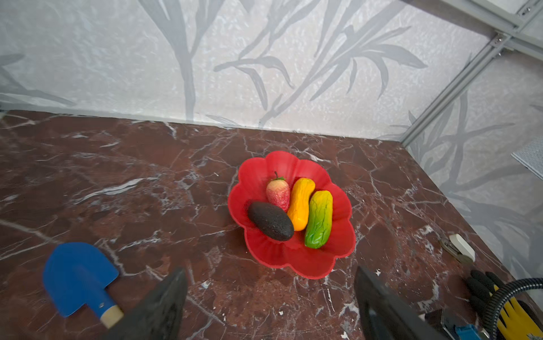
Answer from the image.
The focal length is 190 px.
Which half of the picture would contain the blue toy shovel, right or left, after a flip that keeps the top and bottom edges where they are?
right
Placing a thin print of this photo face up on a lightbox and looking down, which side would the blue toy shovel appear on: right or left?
left
